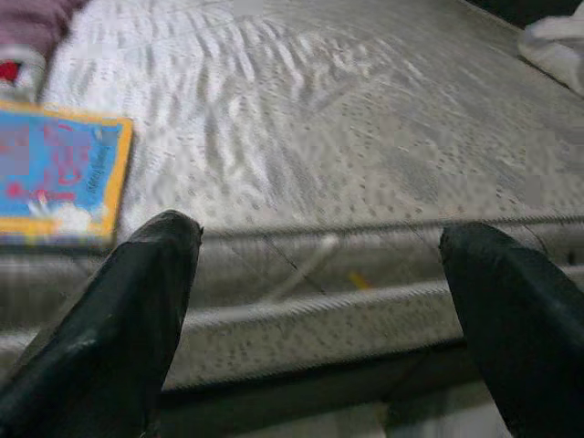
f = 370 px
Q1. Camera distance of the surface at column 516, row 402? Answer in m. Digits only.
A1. 0.072

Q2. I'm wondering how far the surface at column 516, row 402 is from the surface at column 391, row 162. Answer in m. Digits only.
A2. 0.386

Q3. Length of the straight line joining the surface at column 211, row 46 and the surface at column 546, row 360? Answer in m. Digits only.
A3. 0.634

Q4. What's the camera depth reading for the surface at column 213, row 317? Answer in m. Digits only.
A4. 0.315

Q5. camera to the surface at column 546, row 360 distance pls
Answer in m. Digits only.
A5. 0.063

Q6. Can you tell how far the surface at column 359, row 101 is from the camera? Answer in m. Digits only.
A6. 0.549

